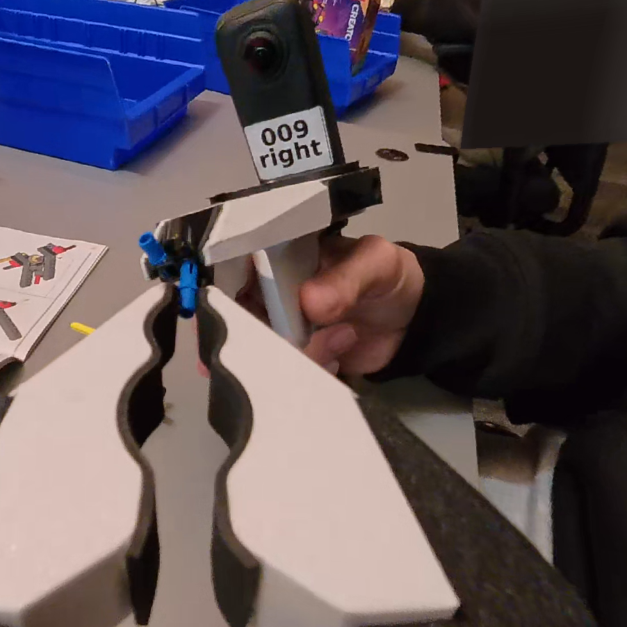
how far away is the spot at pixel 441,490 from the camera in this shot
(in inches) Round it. Depth: 3 inches.
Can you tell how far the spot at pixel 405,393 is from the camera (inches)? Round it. 14 inches, roughly.
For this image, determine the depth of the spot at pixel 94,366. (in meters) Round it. It's 0.10 meters away.
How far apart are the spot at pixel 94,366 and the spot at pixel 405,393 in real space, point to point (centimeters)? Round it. Somewhere around 27 centimeters.
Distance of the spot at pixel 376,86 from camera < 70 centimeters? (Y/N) N
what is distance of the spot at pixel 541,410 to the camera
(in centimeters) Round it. 37 centimeters or so.
